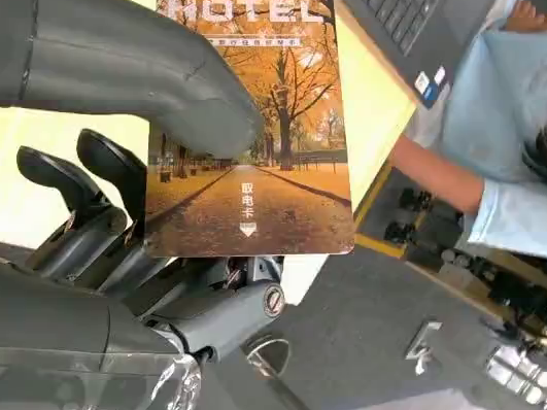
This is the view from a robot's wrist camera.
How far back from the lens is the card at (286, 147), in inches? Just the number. 4.8
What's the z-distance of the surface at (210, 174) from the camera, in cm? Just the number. 12.1
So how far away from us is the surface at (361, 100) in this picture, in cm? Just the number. 44.5
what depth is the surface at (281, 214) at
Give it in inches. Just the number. 4.7
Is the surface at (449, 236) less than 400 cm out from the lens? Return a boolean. True
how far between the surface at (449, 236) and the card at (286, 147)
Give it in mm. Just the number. 2114
